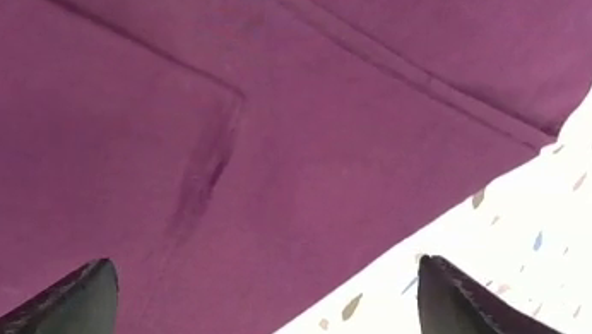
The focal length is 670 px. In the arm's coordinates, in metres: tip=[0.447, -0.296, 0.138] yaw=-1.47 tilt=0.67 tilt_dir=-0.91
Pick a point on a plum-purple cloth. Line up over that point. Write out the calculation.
Plum-purple cloth: pixel (136, 2)
Where the gripper would land: (104, 101)
Gap right in the image ≈ 0.013 m
Gap up in the image ≈ 0.033 m
Image right, in the arm's axes = (cos(yaw), sin(yaw)) = (cos(-1.47), sin(-1.47)) = (0.101, -0.995)
Image up, in the arm's axes = (-sin(yaw), cos(yaw)) = (0.995, 0.101)
Move = gap right × image right + gap up × image up = 0.013 × (0.101, -0.995) + 0.033 × (0.995, 0.101) = (0.034, -0.010) m
Goal = tip + move = (0.447, -0.296) + (0.034, -0.010) = (0.481, -0.306) m
Distance to move = √(0.034² + (-0.010)²) = 0.035 m
Lined up before moving (within 0.02 m)? 0.035 ≥ 0.02, so no
